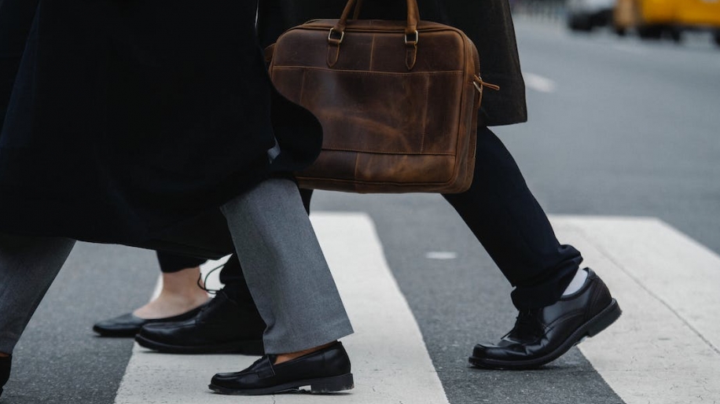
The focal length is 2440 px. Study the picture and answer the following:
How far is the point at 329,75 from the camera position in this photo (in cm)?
572

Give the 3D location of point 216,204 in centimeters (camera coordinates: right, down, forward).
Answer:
(-31, 1, 533)

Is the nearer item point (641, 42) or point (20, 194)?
point (20, 194)

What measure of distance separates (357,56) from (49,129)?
933mm

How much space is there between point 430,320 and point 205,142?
2.27m

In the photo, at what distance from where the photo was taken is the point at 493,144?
6109 millimetres

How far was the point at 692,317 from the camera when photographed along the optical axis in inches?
291

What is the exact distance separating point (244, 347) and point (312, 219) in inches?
167

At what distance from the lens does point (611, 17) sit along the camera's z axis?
46.9 metres

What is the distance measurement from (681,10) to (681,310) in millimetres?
30868

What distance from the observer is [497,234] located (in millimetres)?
6059

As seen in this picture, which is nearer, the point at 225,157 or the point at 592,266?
the point at 225,157

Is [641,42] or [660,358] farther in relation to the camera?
[641,42]

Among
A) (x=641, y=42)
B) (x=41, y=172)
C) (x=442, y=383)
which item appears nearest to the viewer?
(x=41, y=172)

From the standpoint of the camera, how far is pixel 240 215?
5.42 meters

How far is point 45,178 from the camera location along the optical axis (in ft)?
16.5

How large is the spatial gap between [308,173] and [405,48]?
371 mm

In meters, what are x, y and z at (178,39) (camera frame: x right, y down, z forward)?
(-0.38, -0.34, 5.18)

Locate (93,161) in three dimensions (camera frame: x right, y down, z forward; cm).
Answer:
(-55, -8, 505)

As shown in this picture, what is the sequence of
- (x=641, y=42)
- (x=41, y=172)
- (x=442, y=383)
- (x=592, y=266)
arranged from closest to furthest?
(x=41, y=172)
(x=442, y=383)
(x=592, y=266)
(x=641, y=42)

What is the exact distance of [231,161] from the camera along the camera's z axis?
5270mm

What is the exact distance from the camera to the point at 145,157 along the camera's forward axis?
17.1 feet

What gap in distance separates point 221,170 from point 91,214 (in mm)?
335
